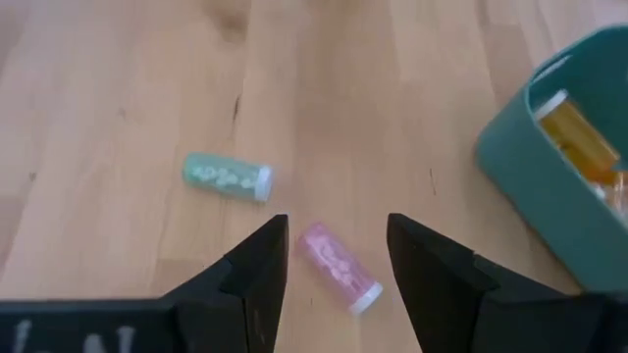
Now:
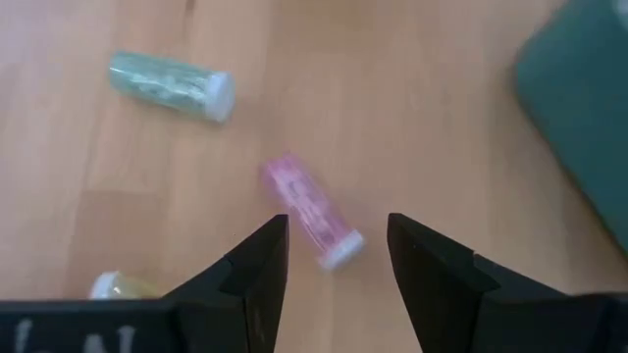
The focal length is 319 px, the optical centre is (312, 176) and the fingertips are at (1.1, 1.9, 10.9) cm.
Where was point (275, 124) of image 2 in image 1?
[305, 201]
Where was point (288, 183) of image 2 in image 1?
[321, 247]
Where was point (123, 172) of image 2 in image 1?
[188, 243]
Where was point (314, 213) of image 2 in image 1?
[342, 268]
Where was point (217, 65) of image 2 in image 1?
[258, 158]
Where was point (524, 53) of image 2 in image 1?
[483, 138]
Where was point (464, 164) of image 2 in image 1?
[450, 223]
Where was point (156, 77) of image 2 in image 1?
[216, 171]
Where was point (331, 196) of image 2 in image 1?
[354, 254]
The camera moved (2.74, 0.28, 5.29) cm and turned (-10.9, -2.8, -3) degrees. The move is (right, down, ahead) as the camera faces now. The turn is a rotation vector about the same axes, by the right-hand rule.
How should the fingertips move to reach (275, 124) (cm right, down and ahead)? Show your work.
Match in image 1: (305, 201)
Lens distortion: small
Without the rotation = (305, 201) rotated by (10.9, 2.8, 3) degrees = (321, 140)
Disparity in x = 321 - 275 = 46 px
Pixels from centre = 321 - 312 = 9 px
Depth = (focal length * move right - pixels from centre * move ahead) / disparity = (319 * 2.74 - 9 * 5.29) / 46 = (874.06 - 47.61) / 46 = 826.45 / 46 = 18.0 cm
Right of the camera = (x - centre x) * depth / focal length = (275 - 312) * 18.0 / 319 = -2.1 cm
Down from the camera = (y - centre y) * depth / focal length = (124 - 176) * 18.0 / 319 = -2.9 cm
Offset = (right, down, depth) - fingertips = (-2.1, -2.9, 18.0) - (1.1, 1.9, 10.9) = (-3.2, -4.8, 7.1) cm
Between the fingers? no
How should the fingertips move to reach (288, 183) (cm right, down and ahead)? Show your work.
Match in image 1: (321, 247)
Lens distortion: small
Without the rotation = (321, 247) rotated by (10.9, 2.8, 3) degrees = (334, 186)
Disparity in x = 334 - 288 = 46 px
Pixels from centre = 334 - 312 = 22 px
Depth = (focal length * move right - pixels from centre * move ahead) / disparity = (319 * 2.74 - 22 * 5.29) / 46 = (874.06 - 116.38) / 46 = 757.68 / 46 = 16.5 cm
Right of the camera = (x - centre x) * depth / focal length = (288 - 312) * 16.5 / 319 = -1.2 cm
Down from the camera = (y - centre y) * depth / focal length = (183 - 176) * 16.5 / 319 = 0.4 cm
Offset = (right, down, depth) - fingertips = (-1.2, 0.4, 16.5) - (1.1, 1.9, 10.9) = (-2.3, -1.5, 5.6) cm
Between the fingers? no
